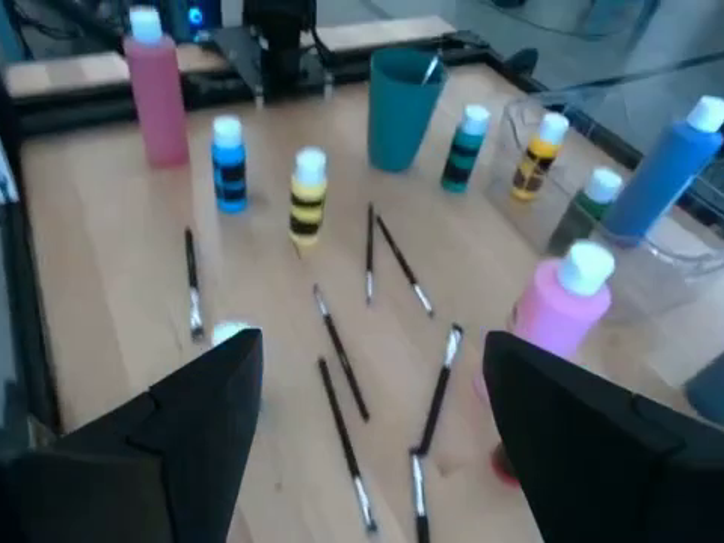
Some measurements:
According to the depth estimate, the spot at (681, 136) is 47.8 cm from the camera.
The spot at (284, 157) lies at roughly 60.0 cm from the camera.
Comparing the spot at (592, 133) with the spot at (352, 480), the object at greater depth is the spot at (592, 133).
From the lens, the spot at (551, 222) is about 54.5 cm away.
